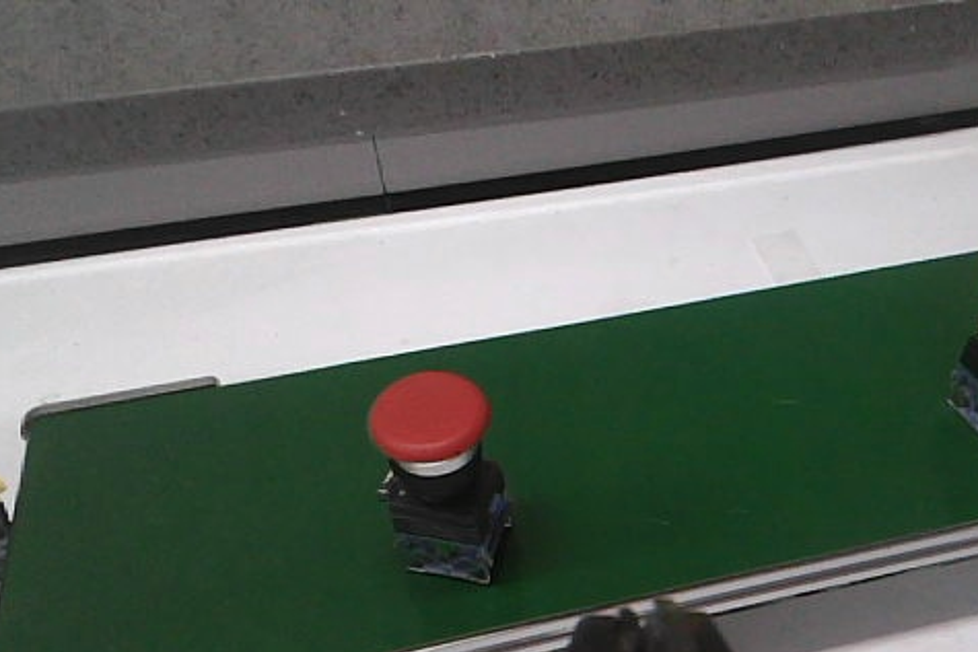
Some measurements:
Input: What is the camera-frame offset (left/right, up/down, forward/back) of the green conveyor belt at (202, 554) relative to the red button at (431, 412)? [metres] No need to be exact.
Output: Left by 0.10 m; down by 0.05 m; forward by 0.06 m
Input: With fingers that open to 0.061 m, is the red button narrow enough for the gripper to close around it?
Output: Yes
